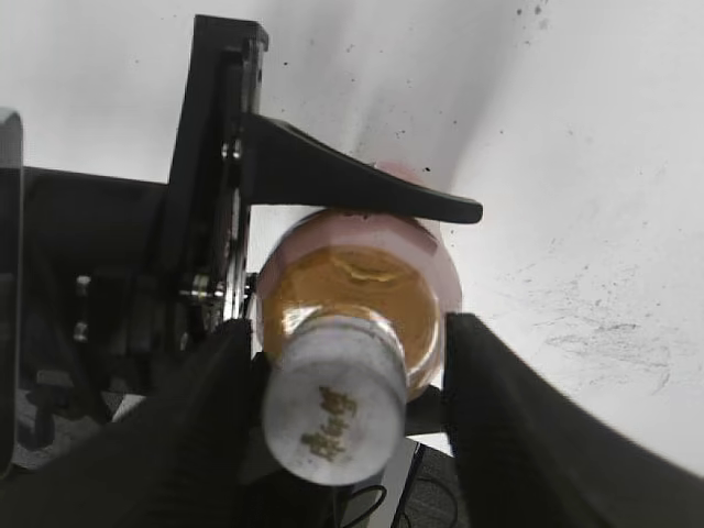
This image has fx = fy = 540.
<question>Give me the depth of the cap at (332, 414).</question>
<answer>9.3 cm.</answer>
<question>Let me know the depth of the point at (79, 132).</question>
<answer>32.1 cm.</answer>
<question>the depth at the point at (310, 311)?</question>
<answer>12.4 cm.</answer>
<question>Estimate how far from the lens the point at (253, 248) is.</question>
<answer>32.5 cm.</answer>
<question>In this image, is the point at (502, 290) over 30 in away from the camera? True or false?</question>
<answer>False.</answer>
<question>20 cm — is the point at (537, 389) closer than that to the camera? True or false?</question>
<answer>True.</answer>
